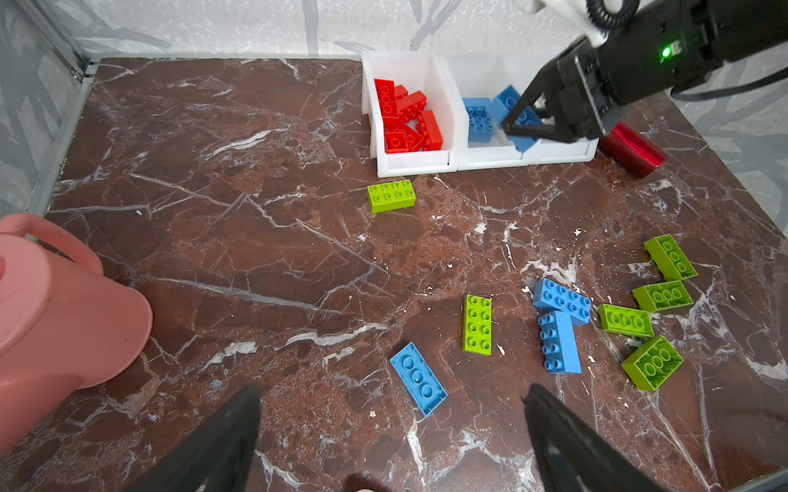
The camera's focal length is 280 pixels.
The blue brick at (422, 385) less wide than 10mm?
no
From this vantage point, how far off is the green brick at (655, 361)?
339mm
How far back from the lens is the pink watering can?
215mm
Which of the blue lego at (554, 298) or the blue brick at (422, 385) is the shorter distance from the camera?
the blue brick
